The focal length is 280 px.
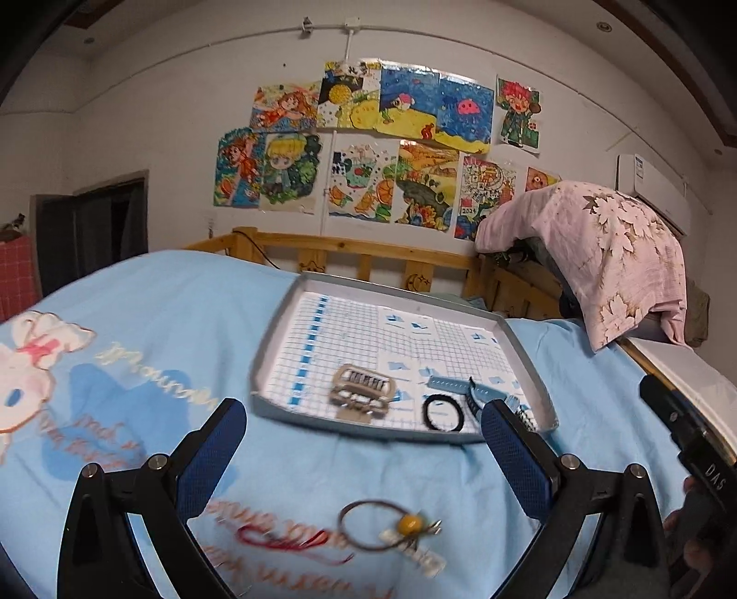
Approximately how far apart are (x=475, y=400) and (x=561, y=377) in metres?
0.179

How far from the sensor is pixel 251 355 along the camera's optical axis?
0.985 feet

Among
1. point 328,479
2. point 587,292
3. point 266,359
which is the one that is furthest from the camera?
point 587,292

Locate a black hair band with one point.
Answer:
[442, 414]

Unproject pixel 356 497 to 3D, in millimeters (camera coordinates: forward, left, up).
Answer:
(196, 6, -141)

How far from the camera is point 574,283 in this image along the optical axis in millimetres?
483

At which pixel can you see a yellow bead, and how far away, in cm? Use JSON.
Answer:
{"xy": [412, 525], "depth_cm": 16.5}

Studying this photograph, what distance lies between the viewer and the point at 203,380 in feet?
0.826

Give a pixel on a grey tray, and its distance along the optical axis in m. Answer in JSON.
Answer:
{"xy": [271, 350], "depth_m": 0.310}

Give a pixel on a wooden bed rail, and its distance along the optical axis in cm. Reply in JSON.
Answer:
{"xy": [349, 251], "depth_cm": 113.4}

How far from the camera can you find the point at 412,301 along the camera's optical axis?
0.456 meters

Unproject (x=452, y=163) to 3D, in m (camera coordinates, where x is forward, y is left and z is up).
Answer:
(1.014, -0.367, 0.657)

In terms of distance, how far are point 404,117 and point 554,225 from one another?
2.569 feet

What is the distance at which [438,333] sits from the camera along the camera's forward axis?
425 mm

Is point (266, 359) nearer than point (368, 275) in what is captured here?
Yes

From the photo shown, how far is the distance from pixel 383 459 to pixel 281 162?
1.188 meters

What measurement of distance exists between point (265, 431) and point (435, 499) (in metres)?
0.163

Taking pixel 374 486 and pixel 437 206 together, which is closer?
pixel 374 486

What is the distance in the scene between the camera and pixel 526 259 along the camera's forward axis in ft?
2.766

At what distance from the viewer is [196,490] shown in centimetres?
6.2

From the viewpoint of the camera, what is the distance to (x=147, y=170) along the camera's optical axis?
3.353 feet

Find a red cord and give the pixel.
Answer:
(291, 545)
